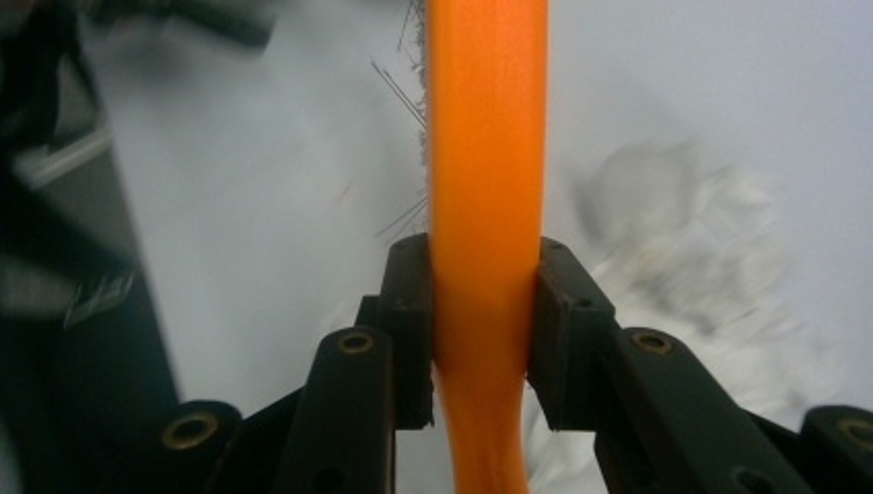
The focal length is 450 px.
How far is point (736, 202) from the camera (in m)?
0.20
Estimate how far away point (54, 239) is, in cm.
25.6
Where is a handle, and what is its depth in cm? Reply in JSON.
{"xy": [484, 206], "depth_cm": 8.4}
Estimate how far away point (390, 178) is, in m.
0.24
